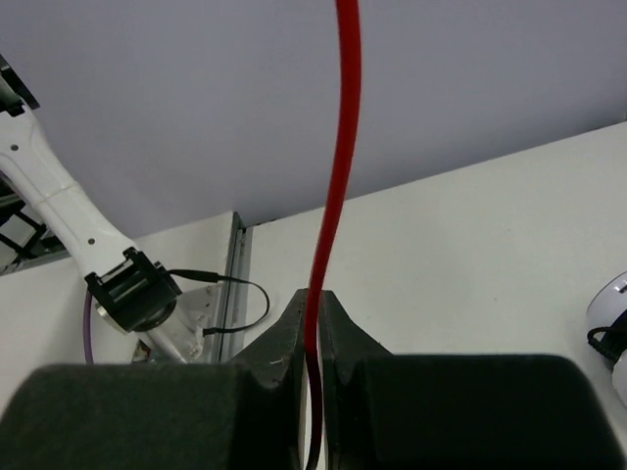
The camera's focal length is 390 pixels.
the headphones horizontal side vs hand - Right.
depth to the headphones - 12.9 inches.
